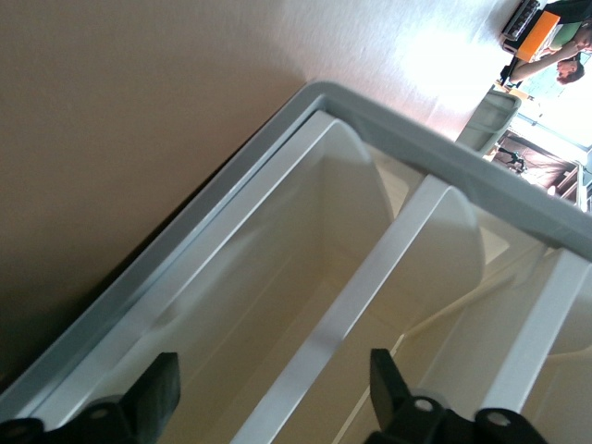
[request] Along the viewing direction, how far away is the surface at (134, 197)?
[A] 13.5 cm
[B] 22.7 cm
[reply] [A] 13.5 cm
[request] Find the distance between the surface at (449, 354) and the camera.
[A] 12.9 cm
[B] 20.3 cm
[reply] [B] 20.3 cm
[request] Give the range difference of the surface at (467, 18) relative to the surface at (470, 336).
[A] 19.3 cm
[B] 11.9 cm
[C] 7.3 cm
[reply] [A] 19.3 cm
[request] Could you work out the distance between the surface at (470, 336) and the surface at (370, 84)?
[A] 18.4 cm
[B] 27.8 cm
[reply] [A] 18.4 cm
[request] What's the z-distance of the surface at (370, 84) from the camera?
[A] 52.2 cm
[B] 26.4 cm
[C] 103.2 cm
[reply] [B] 26.4 cm
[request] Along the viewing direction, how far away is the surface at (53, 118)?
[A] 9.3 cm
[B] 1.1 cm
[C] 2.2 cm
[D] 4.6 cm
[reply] [A] 9.3 cm
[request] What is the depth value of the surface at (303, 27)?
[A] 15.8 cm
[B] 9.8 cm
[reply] [A] 15.8 cm
